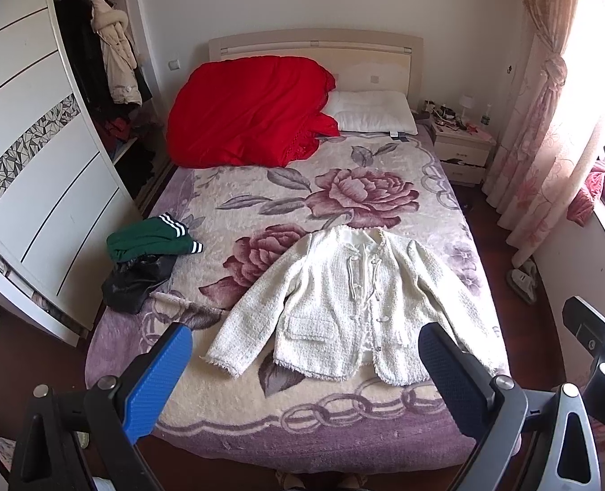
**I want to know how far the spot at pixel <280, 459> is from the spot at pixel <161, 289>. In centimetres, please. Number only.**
68.8

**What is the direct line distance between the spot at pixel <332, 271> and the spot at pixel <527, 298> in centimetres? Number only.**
126.1

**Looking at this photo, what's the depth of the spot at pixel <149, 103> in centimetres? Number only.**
168.5

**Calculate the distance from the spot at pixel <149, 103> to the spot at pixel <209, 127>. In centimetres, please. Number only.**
100.6

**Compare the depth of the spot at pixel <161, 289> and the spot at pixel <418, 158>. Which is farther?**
spot at pixel <418, 158>

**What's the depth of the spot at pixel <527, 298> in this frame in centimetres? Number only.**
116.4

